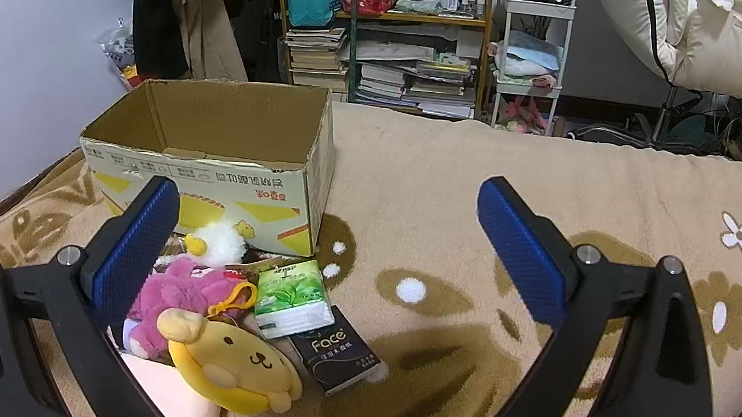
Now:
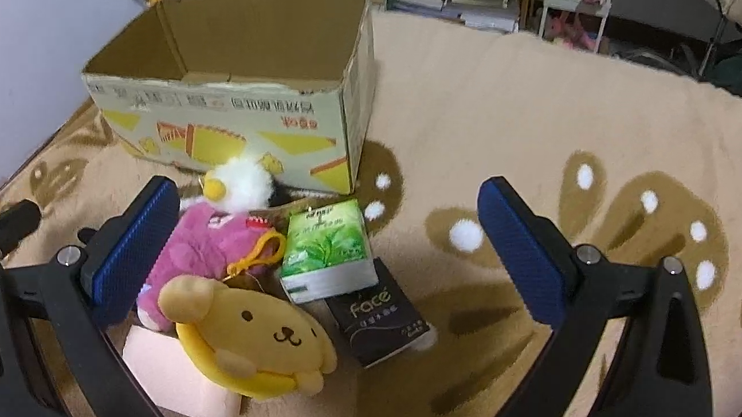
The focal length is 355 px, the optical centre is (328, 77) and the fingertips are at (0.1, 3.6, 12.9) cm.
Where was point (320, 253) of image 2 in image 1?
[286, 297]
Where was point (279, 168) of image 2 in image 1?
[251, 233]
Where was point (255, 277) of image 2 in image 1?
[231, 318]
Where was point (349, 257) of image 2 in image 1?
[311, 299]
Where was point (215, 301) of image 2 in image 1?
[203, 326]
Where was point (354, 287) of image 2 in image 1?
[315, 326]
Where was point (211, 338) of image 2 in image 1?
[198, 356]
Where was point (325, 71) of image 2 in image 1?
[290, 155]
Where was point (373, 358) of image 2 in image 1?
[334, 384]
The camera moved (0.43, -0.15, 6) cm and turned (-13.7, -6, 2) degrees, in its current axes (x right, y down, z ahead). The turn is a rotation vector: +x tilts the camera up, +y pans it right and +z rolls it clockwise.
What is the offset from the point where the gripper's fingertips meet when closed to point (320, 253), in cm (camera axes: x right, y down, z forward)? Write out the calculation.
Match in image 1: (286, 297)
Lens distortion: too large to triangulate
Estimated depth: about 19.2 cm
Right of the camera: about -0.5 cm
Down from the camera: about 10.4 cm
From the fingertips = (right, down, depth) - fingertips = (-0.5, 10.4, 19.2) - (0.1, 3.6, 12.9) = (-0.6, 6.8, 6.3) cm
Would closing now pinch that exact spot? no
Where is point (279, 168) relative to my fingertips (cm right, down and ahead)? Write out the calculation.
Match in image 1: (251, 233)
Lens distortion: too large to triangulate
Estimated depth: about 27.3 cm
Right of the camera: about -3.9 cm
Down from the camera: about 7.2 cm
From the fingertips = (right, down, depth) - fingertips = (-3.9, 7.2, 27.3) - (0.1, 3.6, 12.9) = (-4.0, 3.6, 14.4) cm
Would closing now pinch that exact spot? no
